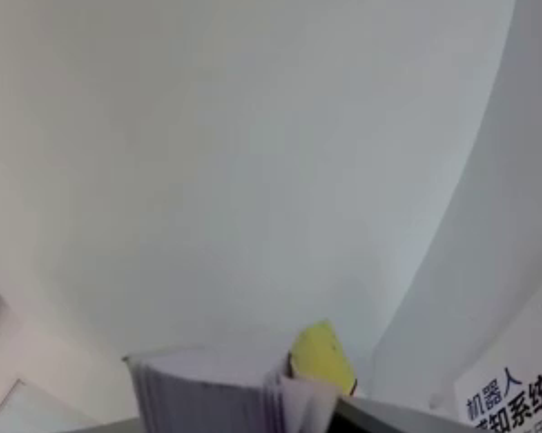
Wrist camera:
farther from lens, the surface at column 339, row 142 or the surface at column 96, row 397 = surface at column 96, row 397
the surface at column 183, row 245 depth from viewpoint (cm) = 51.2
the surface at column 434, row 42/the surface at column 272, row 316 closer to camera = surface at column 434, row 42
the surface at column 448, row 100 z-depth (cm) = 27.7
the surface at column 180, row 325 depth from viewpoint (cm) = 68.3
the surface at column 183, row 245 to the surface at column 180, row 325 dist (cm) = 30.1
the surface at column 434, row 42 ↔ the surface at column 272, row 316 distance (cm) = 54.0
